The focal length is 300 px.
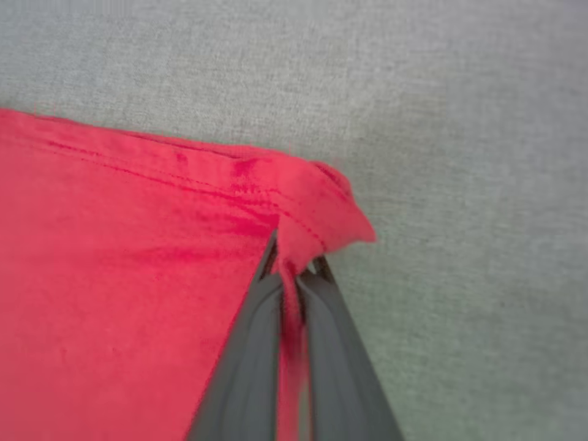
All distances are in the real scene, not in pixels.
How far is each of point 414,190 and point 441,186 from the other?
13mm

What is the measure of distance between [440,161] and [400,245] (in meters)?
0.047

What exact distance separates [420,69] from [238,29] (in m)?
0.105

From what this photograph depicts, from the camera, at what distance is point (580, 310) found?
0.134 meters

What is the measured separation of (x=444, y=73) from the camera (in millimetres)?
156

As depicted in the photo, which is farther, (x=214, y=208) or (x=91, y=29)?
(x=91, y=29)

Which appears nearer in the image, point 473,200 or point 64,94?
point 473,200

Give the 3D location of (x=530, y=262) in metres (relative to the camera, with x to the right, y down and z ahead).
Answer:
(0.109, 0.019, 0.138)

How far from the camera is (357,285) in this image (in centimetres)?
14.3

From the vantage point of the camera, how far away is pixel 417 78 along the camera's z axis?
0.512ft

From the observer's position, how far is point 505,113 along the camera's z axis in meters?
0.149

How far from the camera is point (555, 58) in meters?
0.153

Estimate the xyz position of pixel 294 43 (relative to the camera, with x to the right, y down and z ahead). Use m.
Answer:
(0.001, -0.100, 0.166)

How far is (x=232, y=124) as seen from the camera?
0.526ft

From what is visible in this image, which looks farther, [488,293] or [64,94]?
[64,94]

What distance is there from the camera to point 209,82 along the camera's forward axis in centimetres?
16.6

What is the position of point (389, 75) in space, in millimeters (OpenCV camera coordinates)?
(50, -77, 158)

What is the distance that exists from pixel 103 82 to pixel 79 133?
35 mm

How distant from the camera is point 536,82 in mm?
151

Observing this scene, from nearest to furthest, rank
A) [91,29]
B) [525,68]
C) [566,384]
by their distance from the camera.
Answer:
[566,384] → [525,68] → [91,29]

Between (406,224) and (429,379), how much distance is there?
7.1cm

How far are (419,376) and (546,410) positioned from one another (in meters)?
0.058

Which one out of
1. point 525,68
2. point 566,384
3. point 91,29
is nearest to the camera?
point 566,384
